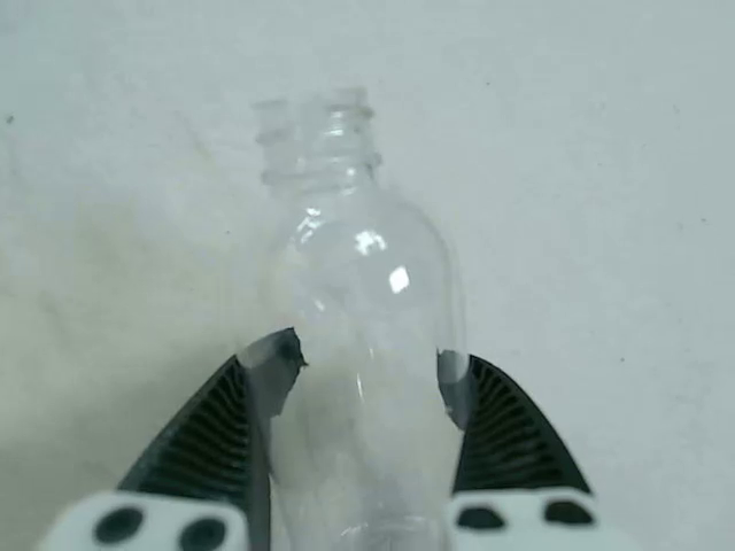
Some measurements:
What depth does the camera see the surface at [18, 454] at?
113 millimetres
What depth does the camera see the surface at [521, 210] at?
176 millimetres
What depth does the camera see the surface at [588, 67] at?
201 millimetres
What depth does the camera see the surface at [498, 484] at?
87 millimetres
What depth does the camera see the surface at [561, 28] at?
200 millimetres
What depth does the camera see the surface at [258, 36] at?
153 millimetres
